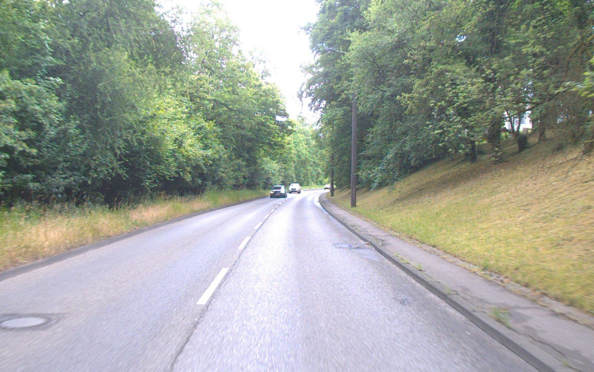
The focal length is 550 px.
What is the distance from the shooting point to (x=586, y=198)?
1207 centimetres

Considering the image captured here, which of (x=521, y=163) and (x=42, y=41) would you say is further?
(x=521, y=163)

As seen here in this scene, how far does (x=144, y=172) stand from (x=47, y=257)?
11.5 m

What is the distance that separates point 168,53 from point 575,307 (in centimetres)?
1441

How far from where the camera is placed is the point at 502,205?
14670mm

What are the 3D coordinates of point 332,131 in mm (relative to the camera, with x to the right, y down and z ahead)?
(3751, -5371, 57290)

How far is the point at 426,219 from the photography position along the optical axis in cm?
1727

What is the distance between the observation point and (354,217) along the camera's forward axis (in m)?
25.2

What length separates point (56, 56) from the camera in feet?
53.0

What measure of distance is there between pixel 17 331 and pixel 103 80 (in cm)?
1158

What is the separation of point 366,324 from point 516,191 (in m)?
11.2

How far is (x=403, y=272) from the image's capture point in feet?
32.5

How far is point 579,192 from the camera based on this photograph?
12.7 meters

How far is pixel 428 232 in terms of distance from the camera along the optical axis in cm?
1439

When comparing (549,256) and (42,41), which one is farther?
(42,41)

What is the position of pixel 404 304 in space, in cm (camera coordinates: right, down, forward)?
(141, 149, 728)

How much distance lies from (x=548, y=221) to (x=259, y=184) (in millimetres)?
61045

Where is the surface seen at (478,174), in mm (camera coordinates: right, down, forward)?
(7873, -489, 23986)

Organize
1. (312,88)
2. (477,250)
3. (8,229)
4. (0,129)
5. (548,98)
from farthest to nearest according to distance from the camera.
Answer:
1. (312,88)
2. (548,98)
3. (0,129)
4. (477,250)
5. (8,229)

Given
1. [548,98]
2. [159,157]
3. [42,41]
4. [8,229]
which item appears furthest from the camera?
[159,157]

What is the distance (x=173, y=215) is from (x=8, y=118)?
33.1 ft

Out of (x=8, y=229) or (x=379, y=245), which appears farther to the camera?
(x=379, y=245)

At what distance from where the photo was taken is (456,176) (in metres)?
26.3
